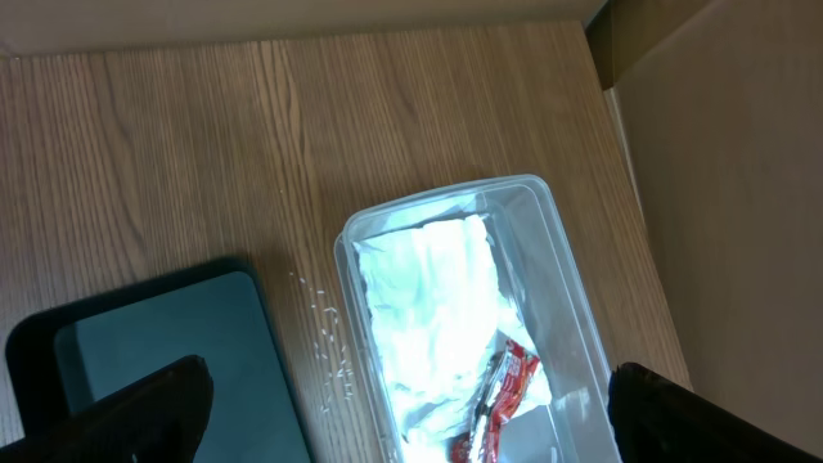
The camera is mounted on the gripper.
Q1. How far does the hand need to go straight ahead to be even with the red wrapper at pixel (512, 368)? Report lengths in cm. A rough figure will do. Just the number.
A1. 21

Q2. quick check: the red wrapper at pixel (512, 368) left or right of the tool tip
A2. right

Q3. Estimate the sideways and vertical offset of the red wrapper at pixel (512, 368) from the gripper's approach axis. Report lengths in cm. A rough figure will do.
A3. 9 to the right, 20 down

